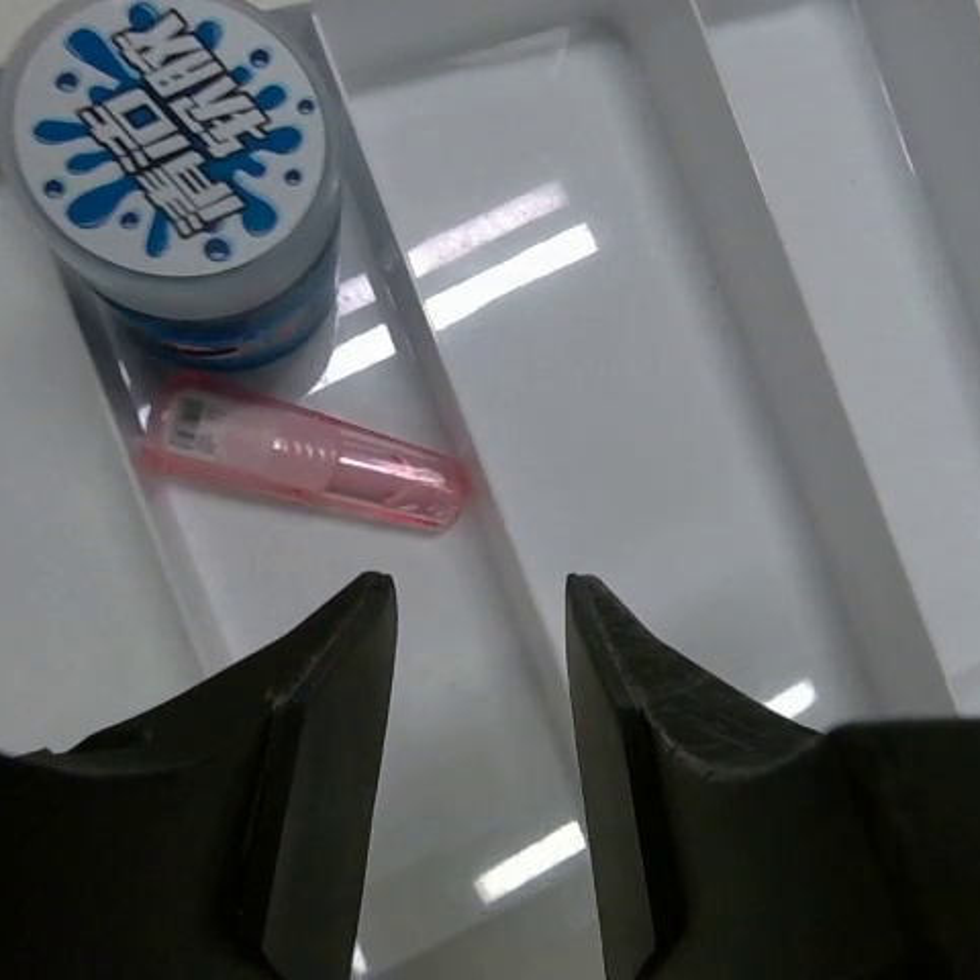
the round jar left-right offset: 0.061 m left
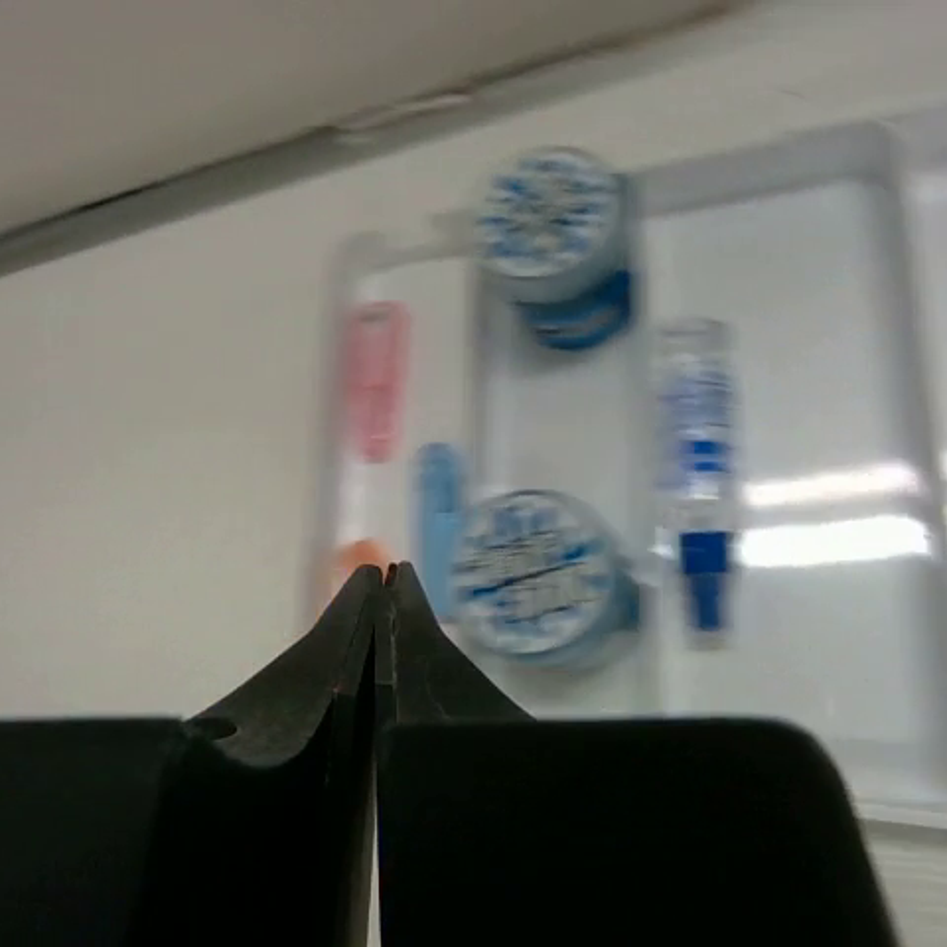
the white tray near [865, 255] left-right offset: 0.198 m right
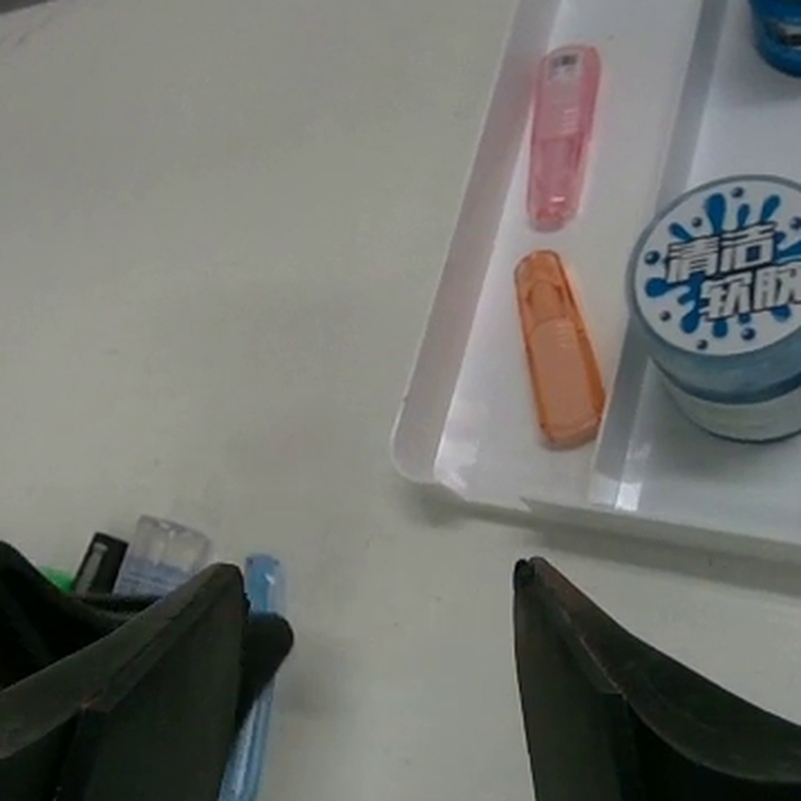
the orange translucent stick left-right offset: 0.067 m right
